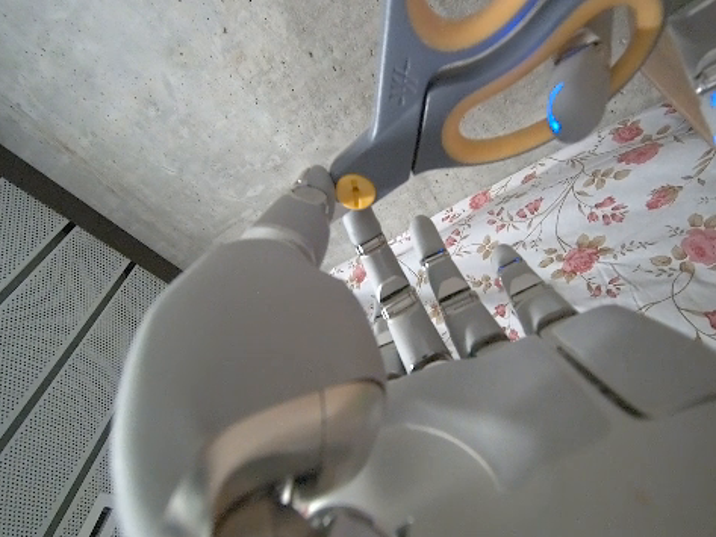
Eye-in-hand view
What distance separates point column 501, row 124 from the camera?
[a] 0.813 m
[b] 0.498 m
a
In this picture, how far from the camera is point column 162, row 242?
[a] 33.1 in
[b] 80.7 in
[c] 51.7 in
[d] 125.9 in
c
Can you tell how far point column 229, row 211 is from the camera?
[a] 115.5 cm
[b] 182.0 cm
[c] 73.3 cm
a
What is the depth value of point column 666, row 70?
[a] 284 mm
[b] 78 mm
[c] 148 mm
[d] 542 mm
d
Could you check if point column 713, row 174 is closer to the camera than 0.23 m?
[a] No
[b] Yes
a
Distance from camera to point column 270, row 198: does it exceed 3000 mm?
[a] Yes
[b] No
b
